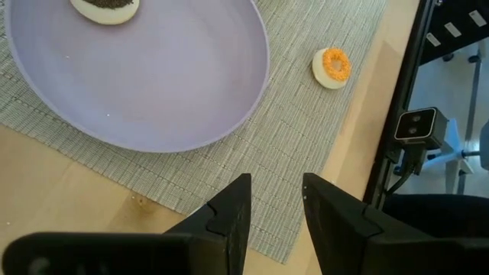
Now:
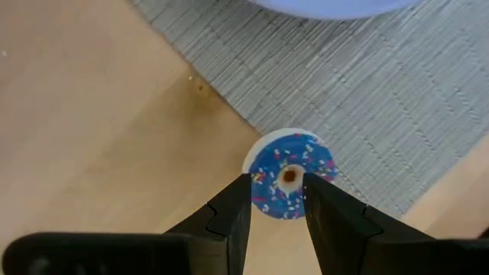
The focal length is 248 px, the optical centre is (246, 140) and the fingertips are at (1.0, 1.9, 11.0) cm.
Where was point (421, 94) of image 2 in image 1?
[275, 159]
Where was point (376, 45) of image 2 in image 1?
[238, 143]
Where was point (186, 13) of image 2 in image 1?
[122, 162]
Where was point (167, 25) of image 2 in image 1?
[112, 172]
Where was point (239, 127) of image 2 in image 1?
[171, 215]
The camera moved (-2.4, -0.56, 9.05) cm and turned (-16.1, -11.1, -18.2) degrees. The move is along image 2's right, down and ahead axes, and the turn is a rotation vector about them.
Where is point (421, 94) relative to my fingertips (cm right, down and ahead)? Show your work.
Match in image 1: (275, 159)
Lens distortion: small
Without the rotation = (275, 159) rotated by (16.1, 11.1, 18.2) degrees = (329, 106)
Disparity in x = 329 − 421 = -92 px
Pixels from centre = 329 − 246 = 83 px
Depth = (focal length × move right − pixels from centre × move ahead) ÷ disparity = (248 × (-2.4) − 83 × 9.05) ÷ (-92) = (-595.2 − 751.15) ÷ (-92) = -1346.35 ÷ (-92) = 14.6 cm
Right of the camera = (x − centre x) × depth ÷ focal length = (421 − 246) × 14.6 ÷ 248 = 10.3 cm
Down from the camera = (y − centre y) × depth ÷ focal length = (94 − 140) × 14.6 ÷ 248 = -2.7 cm
From the fingertips = (right, down, depth) − fingertips = (10.3, -2.7, 14.6) − (1.0, 1.9, 11.0) = (9.3, -4.6, 3.6) cm
Would closing now pinch that exact spot? no
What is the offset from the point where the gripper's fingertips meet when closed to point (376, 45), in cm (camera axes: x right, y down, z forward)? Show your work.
Match in image 1: (238, 143)
Lens distortion: small
Without the rotation = (238, 143) rotated by (16.1, 11.1, 18.2) degrees = (297, 77)
Disparity in x = 297 − 376 = -79 px
Pixels from centre = 297 − 246 = 51 px
Depth = (focal length × move right − pixels from centre × move ahead) ÷ disparity = (248 × (-2.4) − 51 × 9.05) ÷ (-79) = (-595.2 − 461.55) ÷ (-79) = -1056.75 ÷ (-79) = 13.4 cm
Right of the camera = (x − centre x) × depth ÷ focal length = (376 − 246) × 13.4 ÷ 248 = 7.0 cm
Down from the camera = (y − centre y) × depth ÷ focal length = (45 − 140) × 13.4 ÷ 248 = -5.1 cm
From the fingertips = (right, down, depth) − fingertips = (7.0, -5.1, 13.4) − (1.0, 1.9, 11.0) = (6.0, -7.0, 2.4) cm
Would closing now pinch that exact spot? no
